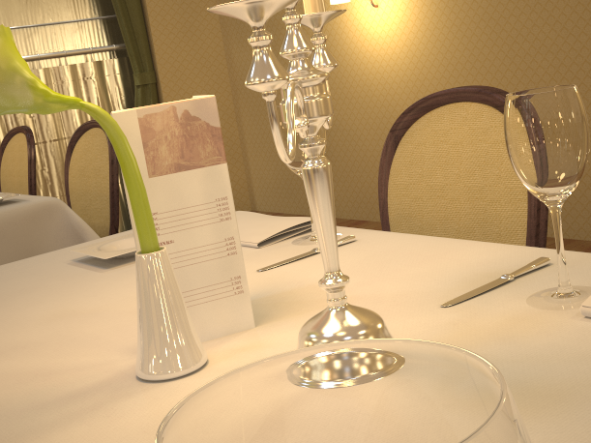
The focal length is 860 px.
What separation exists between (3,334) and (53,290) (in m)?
0.21

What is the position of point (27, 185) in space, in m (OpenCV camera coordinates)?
(-1.14, -0.16, 3.71)

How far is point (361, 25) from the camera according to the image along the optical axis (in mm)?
4963

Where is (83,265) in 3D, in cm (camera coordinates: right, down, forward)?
(-37, 8, 154)

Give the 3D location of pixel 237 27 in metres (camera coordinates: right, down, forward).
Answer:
(-0.41, -1.37, 6.02)

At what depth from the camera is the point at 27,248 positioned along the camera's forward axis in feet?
8.73

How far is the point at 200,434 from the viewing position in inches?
8.1

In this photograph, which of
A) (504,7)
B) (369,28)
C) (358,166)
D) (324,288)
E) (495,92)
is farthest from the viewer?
(358,166)

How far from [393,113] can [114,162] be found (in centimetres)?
231

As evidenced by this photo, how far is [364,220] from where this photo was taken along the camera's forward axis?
538 centimetres

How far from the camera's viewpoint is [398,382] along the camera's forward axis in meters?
0.22

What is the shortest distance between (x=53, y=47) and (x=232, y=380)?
19.3ft

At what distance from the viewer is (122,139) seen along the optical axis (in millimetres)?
867

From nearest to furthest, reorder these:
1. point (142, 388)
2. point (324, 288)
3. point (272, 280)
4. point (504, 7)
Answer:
point (324, 288) < point (142, 388) < point (272, 280) < point (504, 7)

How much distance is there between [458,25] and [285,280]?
11.3 ft

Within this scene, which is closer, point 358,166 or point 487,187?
point 487,187

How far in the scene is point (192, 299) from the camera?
982mm

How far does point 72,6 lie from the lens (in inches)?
229

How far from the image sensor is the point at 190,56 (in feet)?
19.9

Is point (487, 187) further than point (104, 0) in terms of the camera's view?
No

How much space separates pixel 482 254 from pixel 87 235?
1.77m

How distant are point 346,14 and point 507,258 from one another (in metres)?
4.13
